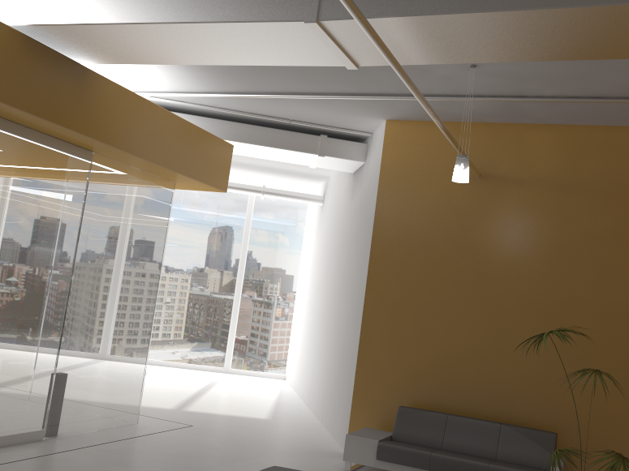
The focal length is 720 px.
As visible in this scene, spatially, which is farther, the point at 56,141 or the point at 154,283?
the point at 154,283

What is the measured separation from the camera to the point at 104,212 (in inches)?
343

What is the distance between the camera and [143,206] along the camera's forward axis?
940cm

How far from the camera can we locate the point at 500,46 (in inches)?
221

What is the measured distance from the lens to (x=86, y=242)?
27.8 ft

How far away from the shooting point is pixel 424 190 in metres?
9.54

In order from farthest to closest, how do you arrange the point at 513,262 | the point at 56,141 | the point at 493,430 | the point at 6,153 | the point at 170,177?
the point at 170,177
the point at 513,262
the point at 493,430
the point at 56,141
the point at 6,153

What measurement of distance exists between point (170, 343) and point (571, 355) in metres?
10.8

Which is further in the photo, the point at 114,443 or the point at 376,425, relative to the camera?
the point at 376,425

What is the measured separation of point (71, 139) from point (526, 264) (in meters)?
5.56

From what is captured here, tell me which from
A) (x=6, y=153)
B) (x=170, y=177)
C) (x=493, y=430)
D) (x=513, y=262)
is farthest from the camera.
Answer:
(x=170, y=177)

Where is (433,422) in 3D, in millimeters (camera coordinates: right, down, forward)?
(1436, 2253, 8676)

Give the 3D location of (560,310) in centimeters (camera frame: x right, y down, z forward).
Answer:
(299, 92, 869)

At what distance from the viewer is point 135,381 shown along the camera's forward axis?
378 inches

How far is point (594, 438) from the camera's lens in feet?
27.4

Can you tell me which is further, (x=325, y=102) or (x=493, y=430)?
(x=325, y=102)

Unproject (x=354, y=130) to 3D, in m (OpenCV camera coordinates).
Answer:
(0.59, -1.57, 10.68)

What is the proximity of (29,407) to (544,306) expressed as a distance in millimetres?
6032

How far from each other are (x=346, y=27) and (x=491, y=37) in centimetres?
112

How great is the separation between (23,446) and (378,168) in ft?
18.1

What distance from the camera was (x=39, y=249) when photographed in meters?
7.81

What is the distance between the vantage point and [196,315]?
17.3m

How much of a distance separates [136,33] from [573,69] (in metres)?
4.23
